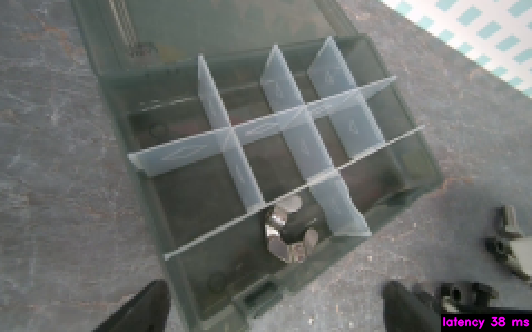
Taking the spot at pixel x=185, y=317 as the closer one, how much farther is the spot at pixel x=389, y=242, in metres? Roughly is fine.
0.12 m
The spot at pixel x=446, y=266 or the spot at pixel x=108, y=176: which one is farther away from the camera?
the spot at pixel x=446, y=266
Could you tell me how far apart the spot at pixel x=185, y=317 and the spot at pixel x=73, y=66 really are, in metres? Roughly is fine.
0.22 m
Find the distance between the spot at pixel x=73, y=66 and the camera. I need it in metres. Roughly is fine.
0.20 m
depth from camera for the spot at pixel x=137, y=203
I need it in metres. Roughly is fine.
0.19 m
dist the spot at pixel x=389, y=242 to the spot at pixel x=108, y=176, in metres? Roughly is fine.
0.30 m
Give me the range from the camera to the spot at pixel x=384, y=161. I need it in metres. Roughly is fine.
0.29 m
